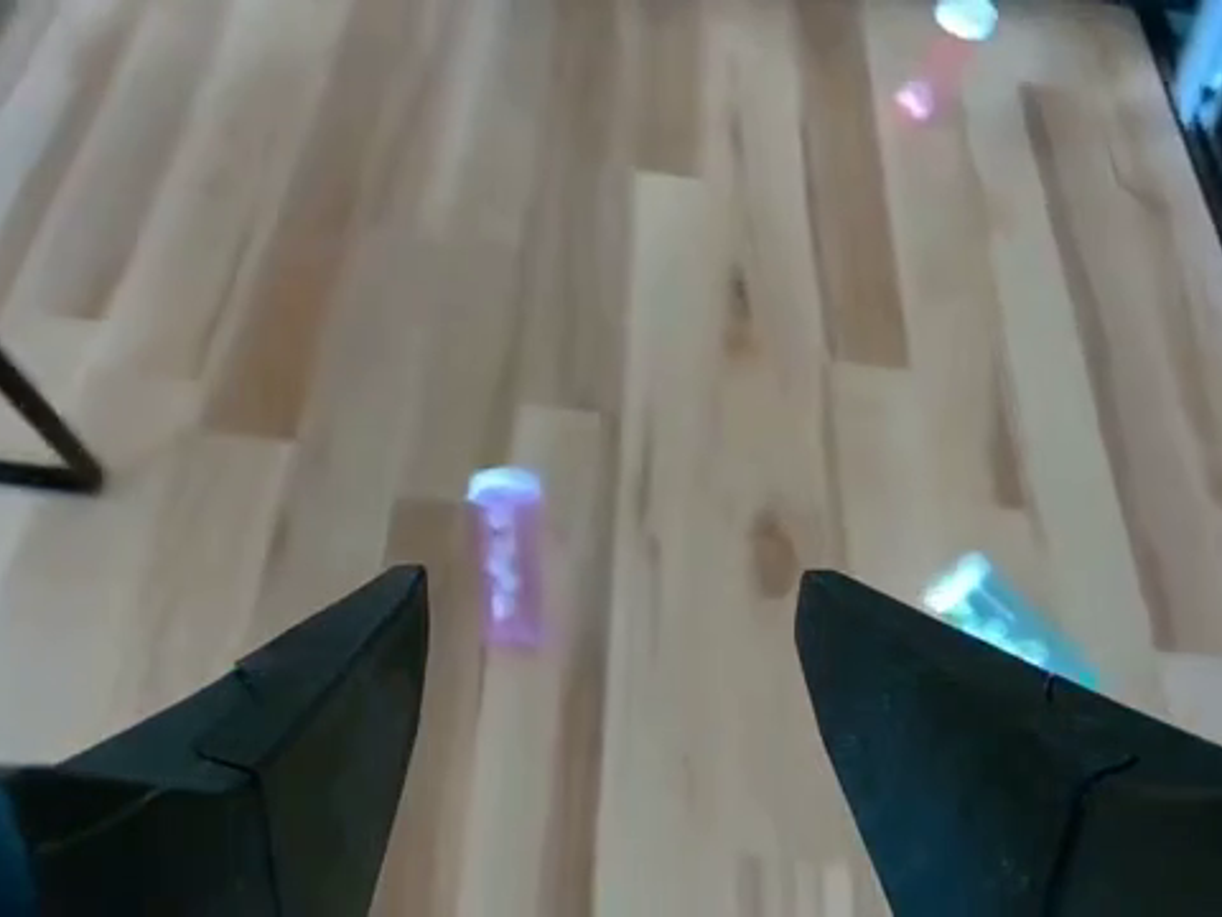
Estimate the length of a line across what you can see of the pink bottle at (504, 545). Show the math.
True span ≈ 6.8 cm
Edges: (503, 467), (506, 645)
Span in pixels = √((506 − 503)² + (645 − 467)²) = 178 px
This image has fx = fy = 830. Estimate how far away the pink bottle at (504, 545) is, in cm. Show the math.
Distance from the camera = focal length × true span / span in pixels = 830 × 6.8 / 178 = 31.7 cm
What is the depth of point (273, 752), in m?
0.060
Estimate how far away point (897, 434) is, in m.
0.362
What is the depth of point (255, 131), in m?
0.407
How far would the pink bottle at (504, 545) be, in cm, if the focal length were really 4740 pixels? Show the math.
Distance from the camera = focal length × true span / span in pixels = 4740 × 6.8 / 178 = 181.1 cm
